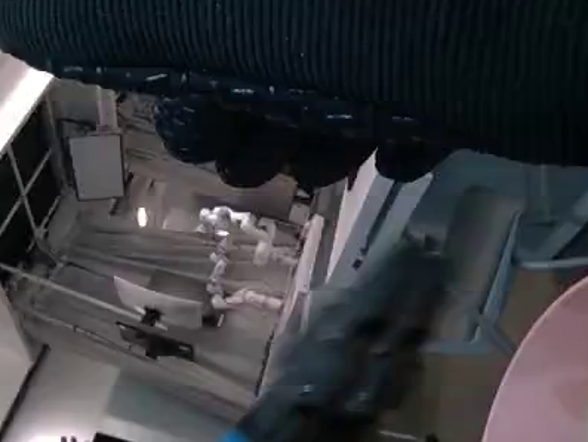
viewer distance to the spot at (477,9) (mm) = 85
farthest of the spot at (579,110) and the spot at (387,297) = spot at (387,297)
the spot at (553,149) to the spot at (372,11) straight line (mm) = 34
